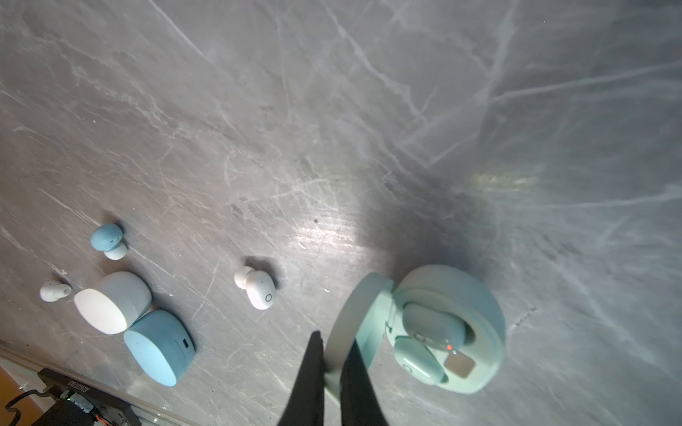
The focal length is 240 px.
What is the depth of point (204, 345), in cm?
20.6
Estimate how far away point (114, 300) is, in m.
0.170
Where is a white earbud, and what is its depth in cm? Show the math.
Pixel: (252, 280)
Edges: (242, 266), (271, 304)
Apparent size = √((271 − 242)² + (304 − 266)²) = 48 px
Actual size ≈ 2.7 cm
Distance from the camera = focal length × actual size ÷ apparent size = 240 × 2.7 ÷ 48 = 13.5 cm
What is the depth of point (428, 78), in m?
0.083
